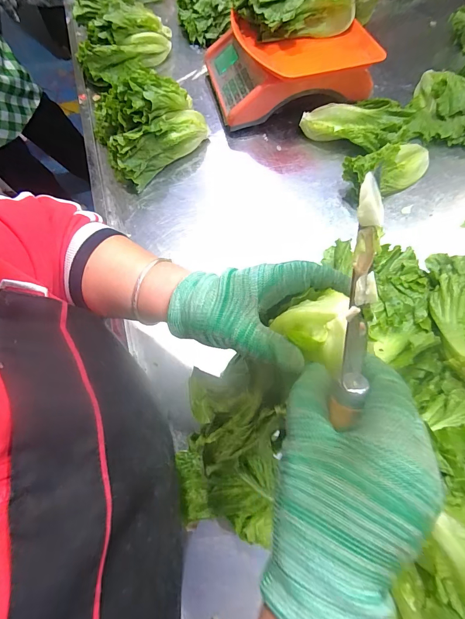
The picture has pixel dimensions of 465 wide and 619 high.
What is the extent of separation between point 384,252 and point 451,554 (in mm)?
323

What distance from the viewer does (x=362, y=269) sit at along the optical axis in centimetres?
15.0

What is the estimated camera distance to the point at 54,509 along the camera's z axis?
18.8 cm

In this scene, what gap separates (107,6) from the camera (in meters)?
0.594

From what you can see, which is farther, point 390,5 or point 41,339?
point 390,5

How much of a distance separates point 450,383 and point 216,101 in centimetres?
64.9

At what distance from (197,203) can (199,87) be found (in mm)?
333

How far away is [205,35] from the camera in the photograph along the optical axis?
0.704 meters

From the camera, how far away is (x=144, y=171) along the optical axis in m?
0.554

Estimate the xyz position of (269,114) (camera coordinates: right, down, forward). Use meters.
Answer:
(0.073, -0.395, 0.605)

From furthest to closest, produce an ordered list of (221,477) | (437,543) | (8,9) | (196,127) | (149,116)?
(8,9) > (196,127) > (149,116) > (221,477) > (437,543)

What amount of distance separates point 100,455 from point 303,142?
0.614 m

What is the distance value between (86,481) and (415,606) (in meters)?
0.349

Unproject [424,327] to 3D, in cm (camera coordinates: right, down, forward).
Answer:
(23.4, 1.3, 42.7)

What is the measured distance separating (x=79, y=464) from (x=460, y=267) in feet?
1.498

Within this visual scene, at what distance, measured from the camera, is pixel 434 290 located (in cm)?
43.6

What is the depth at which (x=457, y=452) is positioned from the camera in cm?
36.2

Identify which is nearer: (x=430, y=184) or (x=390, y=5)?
(x=430, y=184)

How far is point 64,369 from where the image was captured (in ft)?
0.724

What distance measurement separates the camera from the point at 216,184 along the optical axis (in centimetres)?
58.1

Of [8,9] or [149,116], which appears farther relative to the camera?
[8,9]

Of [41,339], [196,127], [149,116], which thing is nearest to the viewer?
[41,339]

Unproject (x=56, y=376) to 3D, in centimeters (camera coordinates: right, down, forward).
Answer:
(-11.0, 3.7, 21.3)
